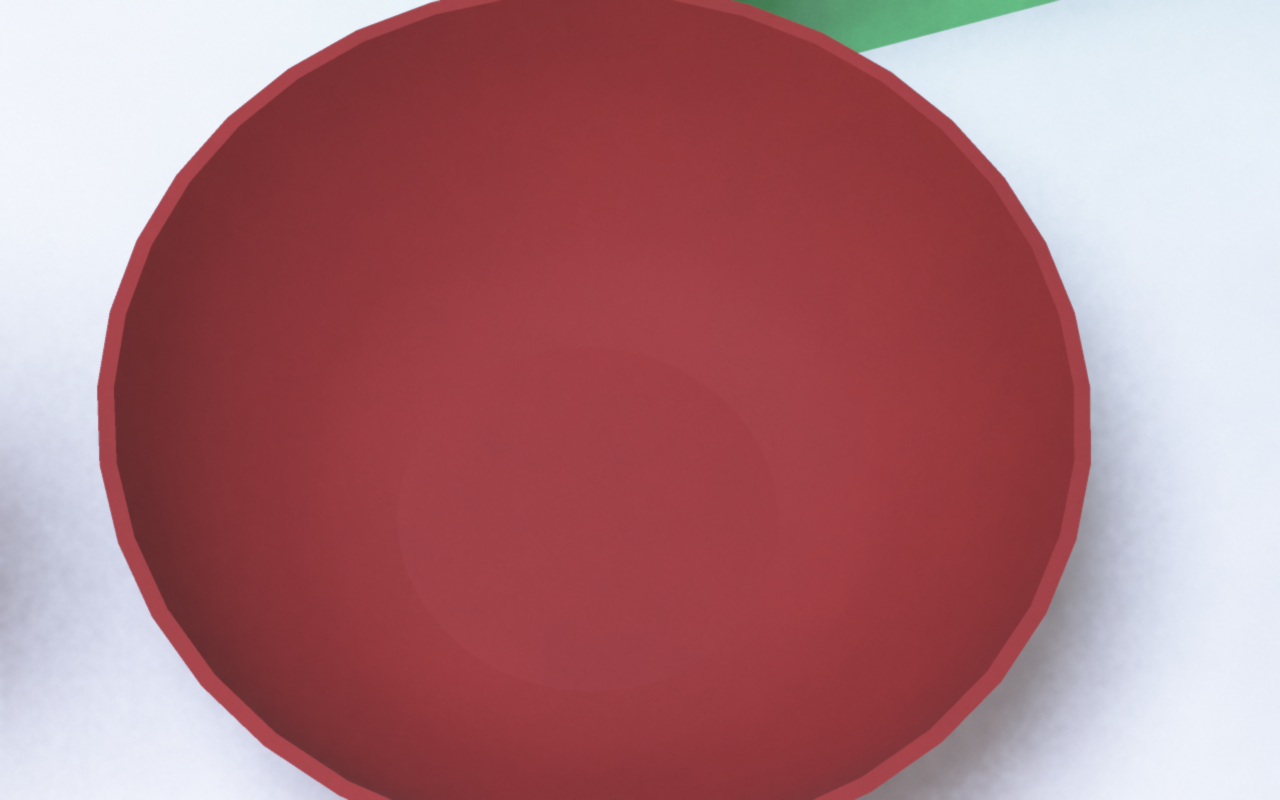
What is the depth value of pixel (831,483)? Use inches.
23.3 inches
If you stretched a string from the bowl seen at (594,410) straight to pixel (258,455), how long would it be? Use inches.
2.7 inches
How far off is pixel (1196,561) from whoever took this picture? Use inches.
23.4 inches
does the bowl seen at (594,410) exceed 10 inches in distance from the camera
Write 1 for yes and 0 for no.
1
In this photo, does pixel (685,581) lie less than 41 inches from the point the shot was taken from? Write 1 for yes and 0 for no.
1
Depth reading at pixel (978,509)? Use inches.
22.3 inches
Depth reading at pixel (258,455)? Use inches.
22.7 inches
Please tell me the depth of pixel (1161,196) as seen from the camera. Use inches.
25.0 inches
